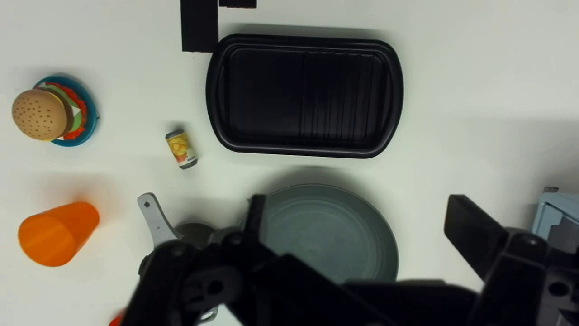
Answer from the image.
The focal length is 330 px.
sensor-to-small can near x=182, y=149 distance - 18 inches
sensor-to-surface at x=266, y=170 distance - 19 inches
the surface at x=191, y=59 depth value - 18 inches
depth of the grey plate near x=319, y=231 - 20 inches
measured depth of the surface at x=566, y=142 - 18 inches
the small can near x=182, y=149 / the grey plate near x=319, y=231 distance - 9 inches
